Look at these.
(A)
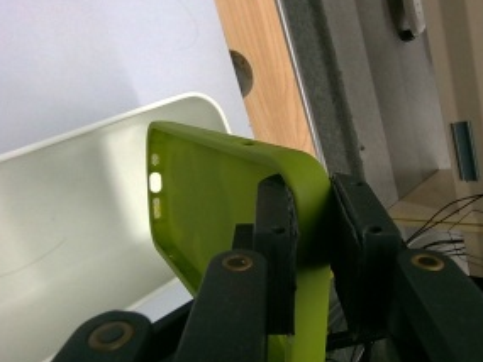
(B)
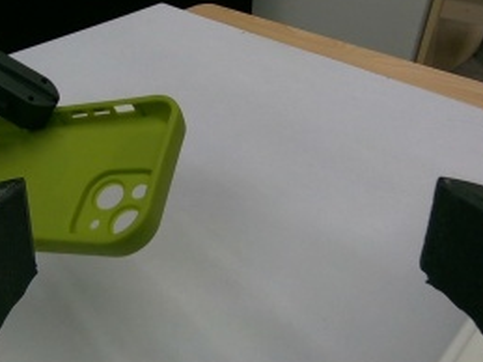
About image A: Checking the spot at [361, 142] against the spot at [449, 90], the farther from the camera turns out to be the spot at [361, 142].
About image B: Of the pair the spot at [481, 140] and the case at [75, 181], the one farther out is the spot at [481, 140].
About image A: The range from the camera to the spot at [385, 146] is 157.3 cm.
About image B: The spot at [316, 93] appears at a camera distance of 43.0 cm.
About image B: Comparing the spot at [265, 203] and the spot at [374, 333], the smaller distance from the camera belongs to the spot at [374, 333].
